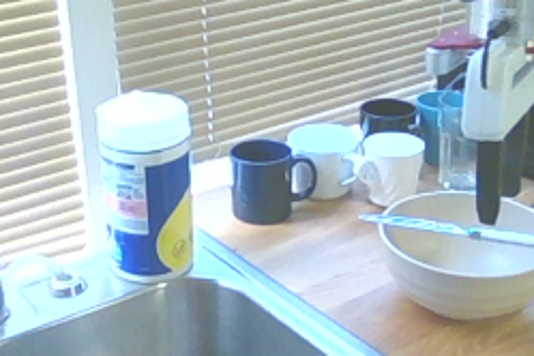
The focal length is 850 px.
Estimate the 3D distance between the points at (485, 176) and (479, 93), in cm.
10.0
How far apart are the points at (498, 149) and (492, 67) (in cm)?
8.8
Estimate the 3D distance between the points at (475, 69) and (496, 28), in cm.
4.4
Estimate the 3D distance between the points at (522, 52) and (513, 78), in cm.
2.5
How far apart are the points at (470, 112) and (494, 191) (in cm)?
10.0
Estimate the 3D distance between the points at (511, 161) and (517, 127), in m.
0.037
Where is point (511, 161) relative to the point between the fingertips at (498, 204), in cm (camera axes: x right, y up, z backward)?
2.1, 4.3, -2.1
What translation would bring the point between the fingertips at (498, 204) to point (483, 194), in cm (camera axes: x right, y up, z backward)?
-3.2, 1.3, 4.8
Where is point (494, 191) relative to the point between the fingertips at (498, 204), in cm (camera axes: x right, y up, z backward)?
-2.5, 1.5, 5.5
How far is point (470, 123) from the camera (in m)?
0.747
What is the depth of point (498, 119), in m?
0.734
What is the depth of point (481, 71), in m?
0.726
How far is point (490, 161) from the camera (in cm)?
79.0
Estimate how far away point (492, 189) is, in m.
0.801
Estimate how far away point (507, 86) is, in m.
0.737
